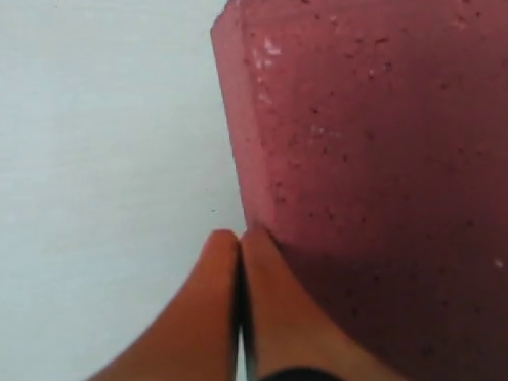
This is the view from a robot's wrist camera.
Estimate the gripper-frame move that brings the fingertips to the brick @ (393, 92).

Right: 3.4 centimeters / up: 4.1 centimeters / forward: 0.8 centimeters.

